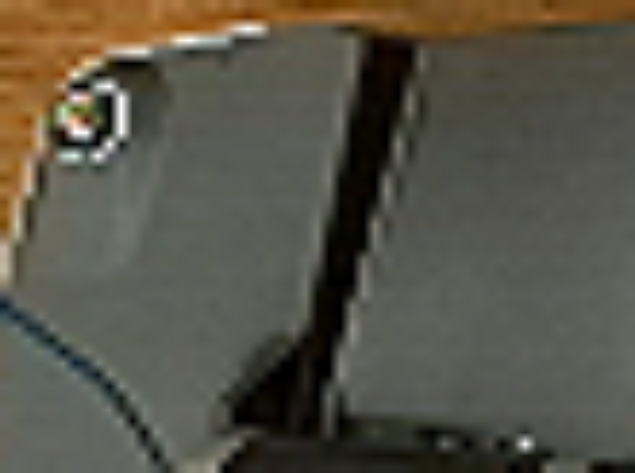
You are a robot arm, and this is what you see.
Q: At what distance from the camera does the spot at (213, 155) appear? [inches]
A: About 24.2 inches.
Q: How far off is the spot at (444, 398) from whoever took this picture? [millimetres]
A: 510 millimetres or so.
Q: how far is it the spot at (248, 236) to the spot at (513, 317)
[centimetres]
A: Somewhere around 15.4 centimetres.
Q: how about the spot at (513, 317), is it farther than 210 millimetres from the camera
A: Yes
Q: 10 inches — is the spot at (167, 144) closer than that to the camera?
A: No
